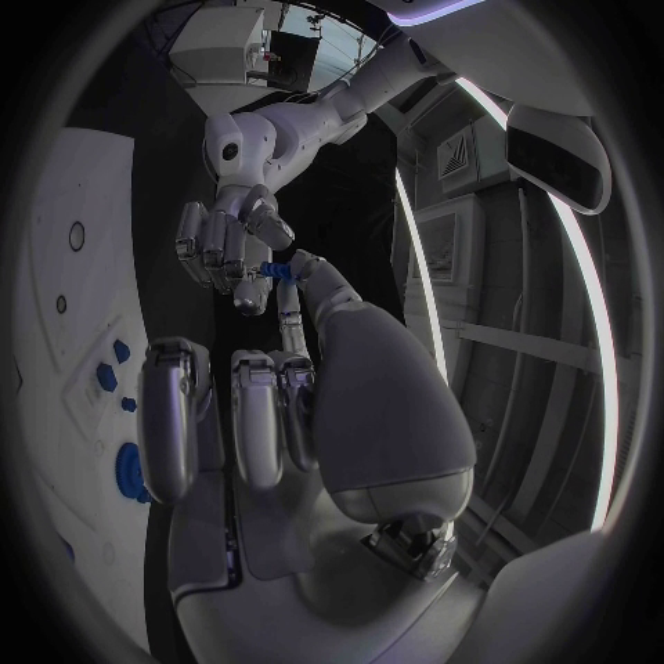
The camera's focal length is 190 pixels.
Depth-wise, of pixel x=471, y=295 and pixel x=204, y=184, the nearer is pixel x=204, y=184.
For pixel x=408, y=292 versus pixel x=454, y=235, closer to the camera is pixel x=454, y=235.
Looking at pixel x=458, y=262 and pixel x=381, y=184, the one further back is pixel x=458, y=262.
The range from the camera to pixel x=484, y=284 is 162 cm.
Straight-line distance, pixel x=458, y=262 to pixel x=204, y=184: 227 cm.
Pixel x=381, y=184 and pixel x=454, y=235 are 127 cm apart.
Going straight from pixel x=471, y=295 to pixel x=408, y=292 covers 86 cm.
